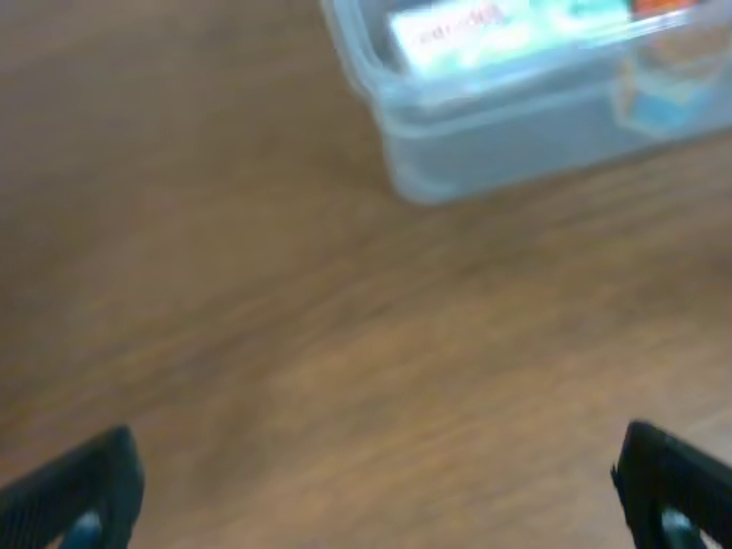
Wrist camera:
How far does the camera sit from point (529, 43)?
(A) 38 centimetres (B) 26 centimetres

(B) 26 centimetres

How far does the camera sit from point (563, 351)?
(A) 104 centimetres (B) 49 centimetres (C) 11 centimetres (D) 23 centimetres

(D) 23 centimetres

How far does the camera sit from point (417, 272)?
(A) 16 centimetres (B) 25 centimetres (C) 10 centimetres

(B) 25 centimetres

How far does the camera sit from point (436, 28)?
(A) 49 centimetres (B) 27 centimetres

(B) 27 centimetres

How far does the camera sit from point (406, 55)?
(A) 26 centimetres (B) 15 centimetres (C) 45 centimetres

(A) 26 centimetres

How far does the camera sit from point (706, 194)?
(A) 44 centimetres (B) 25 centimetres (C) 78 centimetres (D) 14 centimetres

(B) 25 centimetres

Determine the distance from point (406, 55) to point (563, 351).
(A) 17 centimetres (B) 51 centimetres (C) 25 centimetres (D) 35 centimetres

(A) 17 centimetres

I need the actual distance from point (417, 272) to point (529, 43), not the on-screen one.
(A) 4 centimetres (B) 13 centimetres (C) 8 centimetres

(B) 13 centimetres

